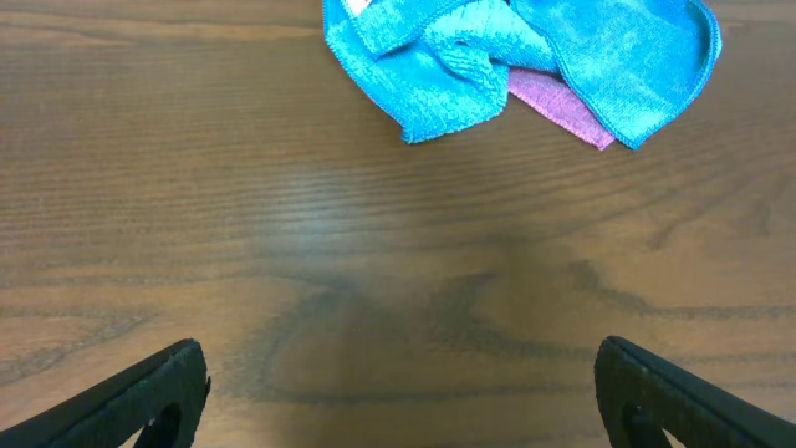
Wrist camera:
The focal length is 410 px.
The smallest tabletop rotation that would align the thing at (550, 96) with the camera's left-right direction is 41 deg.
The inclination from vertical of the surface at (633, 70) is 79 deg.
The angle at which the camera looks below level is 61 deg.
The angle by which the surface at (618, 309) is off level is 0 deg.
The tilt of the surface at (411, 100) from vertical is 83 deg.
